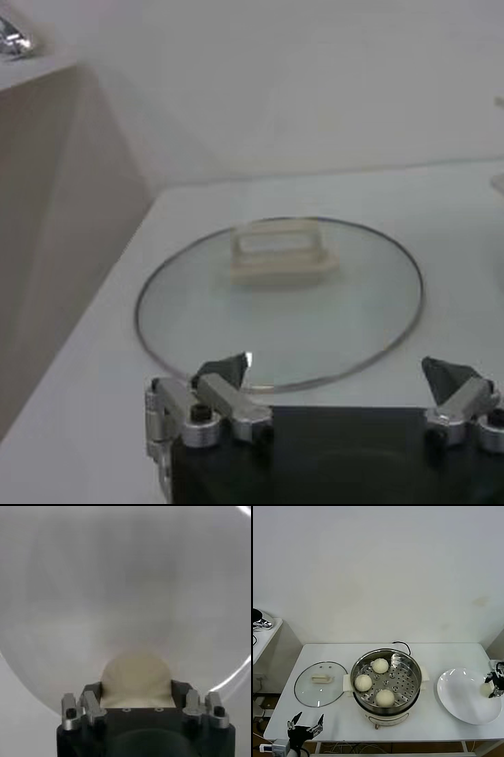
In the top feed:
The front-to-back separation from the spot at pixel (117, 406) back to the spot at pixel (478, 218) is 153 mm.
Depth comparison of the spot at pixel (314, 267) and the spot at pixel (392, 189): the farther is the spot at pixel (392, 189).
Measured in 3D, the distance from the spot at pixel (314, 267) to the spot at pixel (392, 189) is 255 mm.
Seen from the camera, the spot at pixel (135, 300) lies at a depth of 475 mm.
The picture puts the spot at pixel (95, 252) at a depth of 809 mm.
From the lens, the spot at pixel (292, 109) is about 656 mm away.
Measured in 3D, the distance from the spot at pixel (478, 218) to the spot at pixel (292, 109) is 307 mm.
